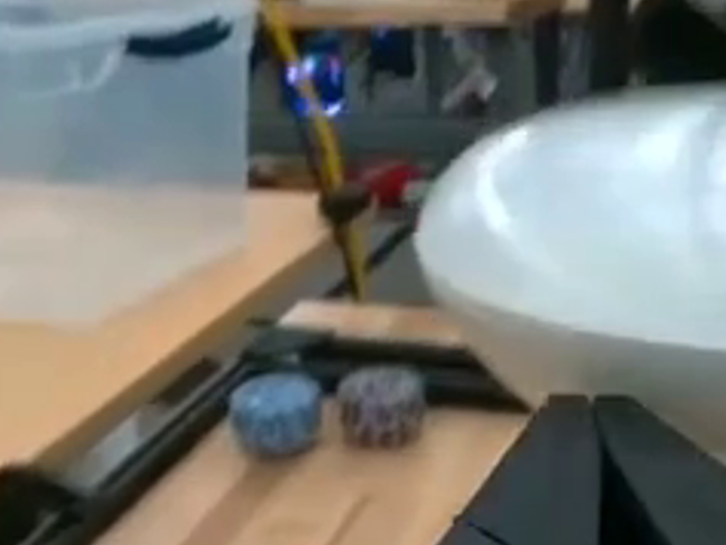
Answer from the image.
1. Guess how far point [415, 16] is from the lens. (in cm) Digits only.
205.3
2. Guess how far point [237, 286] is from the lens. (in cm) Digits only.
92.6
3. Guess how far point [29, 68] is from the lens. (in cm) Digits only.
79.1
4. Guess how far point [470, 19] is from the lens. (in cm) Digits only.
200.2
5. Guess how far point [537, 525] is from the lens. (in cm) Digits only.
7.2
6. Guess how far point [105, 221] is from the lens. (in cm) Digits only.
87.4
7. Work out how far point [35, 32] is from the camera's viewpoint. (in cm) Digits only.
77.9
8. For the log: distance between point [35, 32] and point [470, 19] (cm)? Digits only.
134.9
